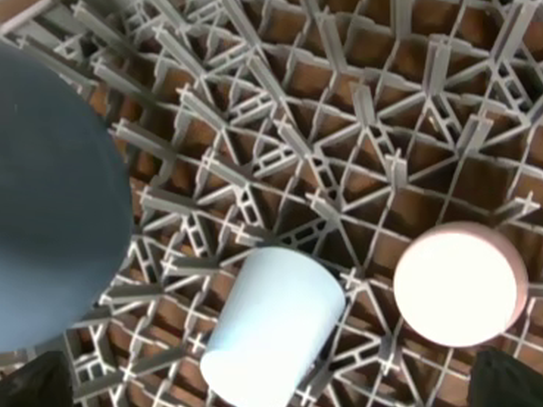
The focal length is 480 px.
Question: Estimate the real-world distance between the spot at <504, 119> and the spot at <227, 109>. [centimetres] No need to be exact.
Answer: around 21 centimeters

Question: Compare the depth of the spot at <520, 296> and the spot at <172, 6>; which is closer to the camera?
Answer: the spot at <520, 296>

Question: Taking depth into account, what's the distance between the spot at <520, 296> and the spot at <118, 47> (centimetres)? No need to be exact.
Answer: around 37 centimeters

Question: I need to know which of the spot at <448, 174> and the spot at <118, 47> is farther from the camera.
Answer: the spot at <118, 47>

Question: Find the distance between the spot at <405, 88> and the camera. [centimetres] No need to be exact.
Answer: around 37 centimeters

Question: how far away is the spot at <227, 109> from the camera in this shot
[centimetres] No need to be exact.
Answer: around 40 centimeters

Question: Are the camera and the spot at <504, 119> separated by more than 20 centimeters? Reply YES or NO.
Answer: YES

